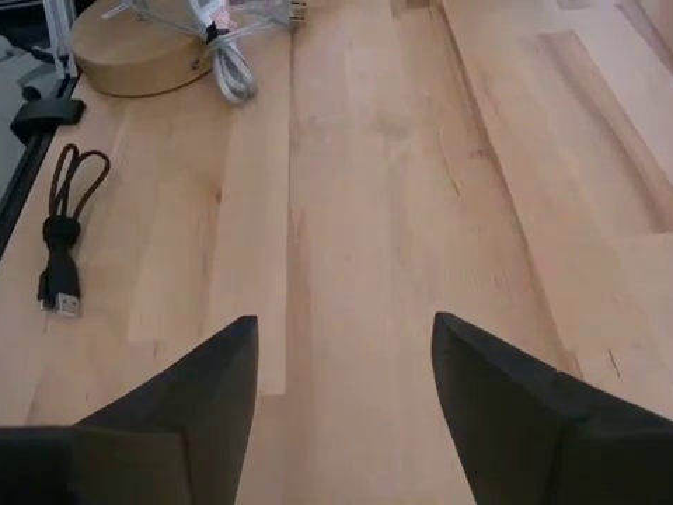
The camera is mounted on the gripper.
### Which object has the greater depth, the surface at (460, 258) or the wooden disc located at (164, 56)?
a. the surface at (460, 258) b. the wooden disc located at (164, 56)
b.

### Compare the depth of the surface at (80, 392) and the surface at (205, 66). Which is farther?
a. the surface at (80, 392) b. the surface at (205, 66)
b.

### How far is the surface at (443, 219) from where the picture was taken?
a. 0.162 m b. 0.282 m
b.

